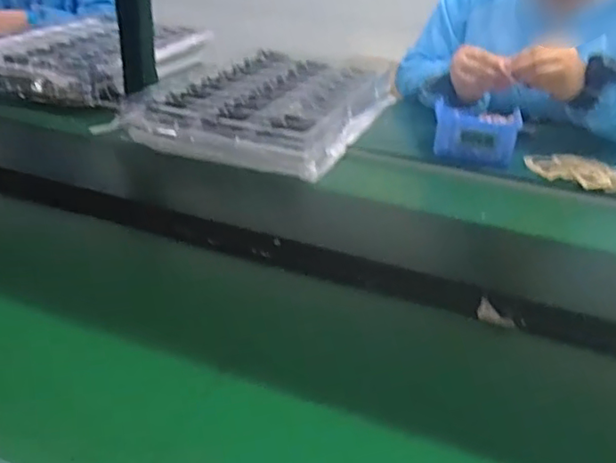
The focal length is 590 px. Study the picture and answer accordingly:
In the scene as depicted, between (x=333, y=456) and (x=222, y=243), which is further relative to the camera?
(x=222, y=243)

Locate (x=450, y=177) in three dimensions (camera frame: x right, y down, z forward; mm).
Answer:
(199, -75, 828)

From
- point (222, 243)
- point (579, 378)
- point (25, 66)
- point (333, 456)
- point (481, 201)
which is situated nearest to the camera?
point (333, 456)

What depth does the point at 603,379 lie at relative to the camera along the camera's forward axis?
1.700ft

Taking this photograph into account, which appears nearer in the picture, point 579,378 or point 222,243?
point 579,378

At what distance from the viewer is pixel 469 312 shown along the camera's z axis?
22.30 inches

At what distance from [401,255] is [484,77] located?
0.38 metres

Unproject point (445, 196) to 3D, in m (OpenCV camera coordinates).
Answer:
(0.184, -0.047, 0.795)

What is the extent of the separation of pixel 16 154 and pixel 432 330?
0.81 m

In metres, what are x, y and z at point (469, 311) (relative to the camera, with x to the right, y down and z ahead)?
(0.154, 0.076, 0.567)

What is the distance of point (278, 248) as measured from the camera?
0.62 meters

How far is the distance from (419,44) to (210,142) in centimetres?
56.9

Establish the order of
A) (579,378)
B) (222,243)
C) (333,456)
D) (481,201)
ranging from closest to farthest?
(333,456) → (579,378) → (222,243) → (481,201)

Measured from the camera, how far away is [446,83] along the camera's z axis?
999 mm

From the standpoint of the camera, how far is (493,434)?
540 mm

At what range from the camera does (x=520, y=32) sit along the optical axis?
1.10 meters

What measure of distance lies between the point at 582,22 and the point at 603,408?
0.76 meters

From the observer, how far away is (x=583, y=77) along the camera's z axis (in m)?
0.89

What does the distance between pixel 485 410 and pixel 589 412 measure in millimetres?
87

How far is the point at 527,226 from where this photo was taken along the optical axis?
0.74 meters

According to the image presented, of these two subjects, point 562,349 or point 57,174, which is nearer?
point 562,349

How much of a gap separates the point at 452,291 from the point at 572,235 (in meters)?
0.25

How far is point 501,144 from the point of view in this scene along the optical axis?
0.84 meters
